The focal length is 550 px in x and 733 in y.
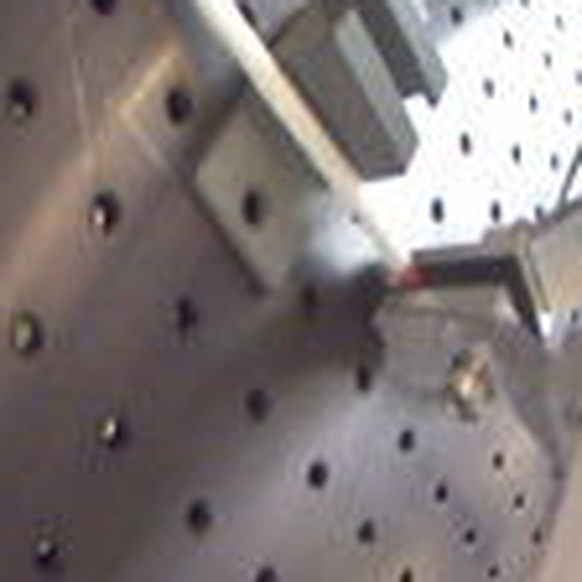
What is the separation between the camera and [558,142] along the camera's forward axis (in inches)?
8.52

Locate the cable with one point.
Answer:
[262, 64]

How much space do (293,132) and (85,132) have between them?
0.046 metres

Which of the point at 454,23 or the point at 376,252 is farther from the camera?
the point at 454,23

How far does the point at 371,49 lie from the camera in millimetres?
111

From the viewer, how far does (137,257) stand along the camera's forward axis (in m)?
0.110

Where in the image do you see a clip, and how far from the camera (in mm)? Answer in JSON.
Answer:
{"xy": [262, 189], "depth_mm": 124}

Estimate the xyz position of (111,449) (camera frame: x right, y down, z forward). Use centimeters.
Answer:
(-3.7, 2.5, 10.8)

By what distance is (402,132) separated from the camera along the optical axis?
0.388ft

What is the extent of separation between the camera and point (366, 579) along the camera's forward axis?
15.2 centimetres

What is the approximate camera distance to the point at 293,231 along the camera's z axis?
129 millimetres

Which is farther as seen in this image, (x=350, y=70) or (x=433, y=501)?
(x=433, y=501)

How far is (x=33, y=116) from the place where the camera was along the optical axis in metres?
0.096

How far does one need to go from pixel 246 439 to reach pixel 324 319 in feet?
0.102

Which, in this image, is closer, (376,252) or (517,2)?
(376,252)

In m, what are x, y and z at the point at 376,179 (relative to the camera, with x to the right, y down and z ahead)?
(0.020, -0.020, 0.128)

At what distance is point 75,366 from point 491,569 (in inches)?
6.83

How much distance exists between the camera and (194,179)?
0.116 m

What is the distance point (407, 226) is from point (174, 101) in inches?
2.88
